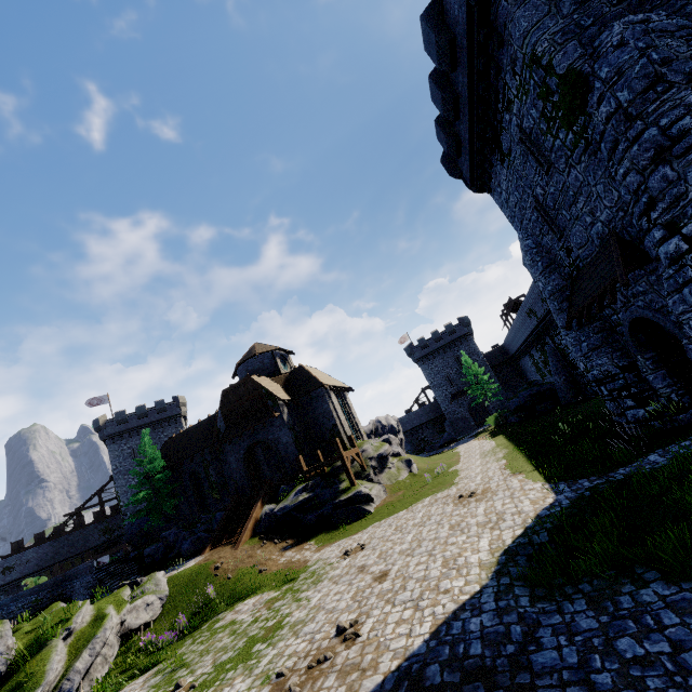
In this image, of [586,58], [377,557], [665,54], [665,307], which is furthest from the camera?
[377,557]

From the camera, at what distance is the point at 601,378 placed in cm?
1460

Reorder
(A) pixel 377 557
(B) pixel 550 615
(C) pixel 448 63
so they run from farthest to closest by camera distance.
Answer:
(C) pixel 448 63 → (A) pixel 377 557 → (B) pixel 550 615

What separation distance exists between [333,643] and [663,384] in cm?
1349

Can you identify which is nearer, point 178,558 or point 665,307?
point 665,307

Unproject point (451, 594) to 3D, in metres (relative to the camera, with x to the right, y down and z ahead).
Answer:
(2.28, 5.38, 7.50)

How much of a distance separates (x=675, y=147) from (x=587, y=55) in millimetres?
3580

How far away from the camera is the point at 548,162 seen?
11.7 m

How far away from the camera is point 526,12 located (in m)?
9.54

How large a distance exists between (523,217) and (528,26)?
785 centimetres

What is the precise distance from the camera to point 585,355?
1509 centimetres

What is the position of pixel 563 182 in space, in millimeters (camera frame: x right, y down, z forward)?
(7281, -5474, 11562)

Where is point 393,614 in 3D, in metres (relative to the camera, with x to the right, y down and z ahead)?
(1.05, 5.99, 7.72)

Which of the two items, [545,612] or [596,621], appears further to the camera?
[545,612]

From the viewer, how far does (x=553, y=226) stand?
1362cm

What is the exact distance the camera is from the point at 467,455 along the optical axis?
90.3 ft

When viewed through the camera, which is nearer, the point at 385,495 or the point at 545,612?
the point at 545,612

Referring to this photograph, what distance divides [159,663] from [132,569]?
642 inches

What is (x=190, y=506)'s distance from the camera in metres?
32.9

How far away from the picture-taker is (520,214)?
16234 millimetres

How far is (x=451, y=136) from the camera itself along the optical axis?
1698 cm

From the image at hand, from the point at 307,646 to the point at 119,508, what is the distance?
51.8 metres

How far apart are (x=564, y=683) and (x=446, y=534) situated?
7100mm
